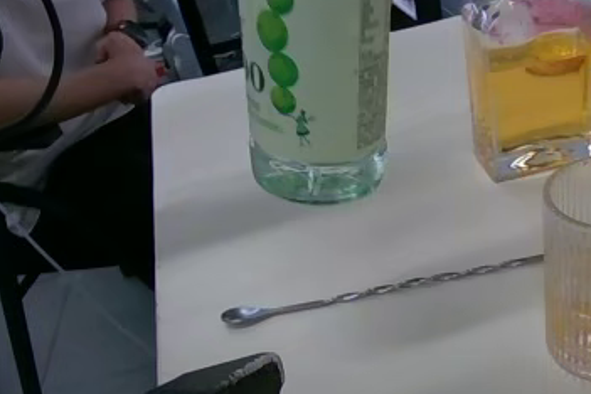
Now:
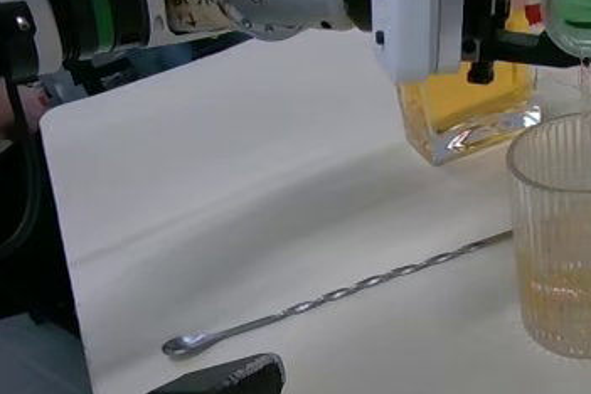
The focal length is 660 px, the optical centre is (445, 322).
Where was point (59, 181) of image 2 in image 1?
[159, 153]
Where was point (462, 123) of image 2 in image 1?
[528, 145]
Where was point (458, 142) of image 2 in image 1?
[522, 162]
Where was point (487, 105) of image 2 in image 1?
[553, 130]
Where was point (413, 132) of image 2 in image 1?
[479, 147]
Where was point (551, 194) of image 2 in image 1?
[577, 226]
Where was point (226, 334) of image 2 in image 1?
[279, 311]
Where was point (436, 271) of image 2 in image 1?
[475, 282]
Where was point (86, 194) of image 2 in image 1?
[180, 168]
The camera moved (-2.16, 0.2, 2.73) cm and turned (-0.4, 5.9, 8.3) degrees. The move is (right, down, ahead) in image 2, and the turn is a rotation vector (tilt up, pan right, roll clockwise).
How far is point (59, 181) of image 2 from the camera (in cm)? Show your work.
Same point in image 1: (159, 153)
Lens distortion: too large to triangulate
Depth by eye ≈ 52.8 cm
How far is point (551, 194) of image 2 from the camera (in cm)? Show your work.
Same point in image 1: (577, 226)
Lens distortion: small
With the camera's turn undone = (577, 226) rotated by (0.4, -5.9, -8.3) degrees = (493, 210)
Disparity in x = 493 − 551 = -58 px
Pixels from centre = 493 − 445 = 48 px
Depth = (focal length × move right − pixels from centre × move ahead) / disparity = (660 × (-2.16) − 48 × 2.73) / (-58) = (-1425.6 − 131.04) / (-58) = -1556.64 / (-58) = 26.8 cm
